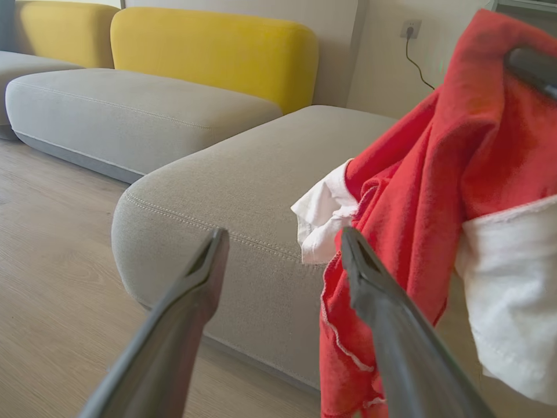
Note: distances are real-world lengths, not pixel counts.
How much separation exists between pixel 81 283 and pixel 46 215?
36.8 cm

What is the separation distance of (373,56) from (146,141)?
1.19 metres

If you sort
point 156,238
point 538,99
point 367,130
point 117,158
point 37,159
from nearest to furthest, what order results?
point 538,99
point 156,238
point 367,130
point 117,158
point 37,159

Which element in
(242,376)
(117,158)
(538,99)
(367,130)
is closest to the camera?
(538,99)

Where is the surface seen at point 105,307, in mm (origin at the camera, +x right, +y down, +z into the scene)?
(-399, 228, 678)

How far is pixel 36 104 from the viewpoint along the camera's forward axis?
111.2 cm

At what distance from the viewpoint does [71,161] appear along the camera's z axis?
1175 millimetres

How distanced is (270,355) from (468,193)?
429 mm

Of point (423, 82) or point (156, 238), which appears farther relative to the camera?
point (423, 82)

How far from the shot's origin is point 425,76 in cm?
136.9

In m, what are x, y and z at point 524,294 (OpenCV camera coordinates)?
(0.118, 0.041, 0.129)

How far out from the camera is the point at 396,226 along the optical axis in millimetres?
159

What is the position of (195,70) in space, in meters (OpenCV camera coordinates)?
(-0.397, -0.661, 1.353)

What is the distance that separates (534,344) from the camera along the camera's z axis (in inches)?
5.12

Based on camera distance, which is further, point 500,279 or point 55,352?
point 55,352

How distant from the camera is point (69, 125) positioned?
1.07m

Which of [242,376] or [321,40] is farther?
[321,40]

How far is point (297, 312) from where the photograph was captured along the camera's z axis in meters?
0.40

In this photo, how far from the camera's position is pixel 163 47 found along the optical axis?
1.38m

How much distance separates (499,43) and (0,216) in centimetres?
127.0

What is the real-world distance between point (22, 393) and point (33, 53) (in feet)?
6.74

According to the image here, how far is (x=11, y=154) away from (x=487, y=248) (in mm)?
1727

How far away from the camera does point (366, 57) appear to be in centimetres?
145.0
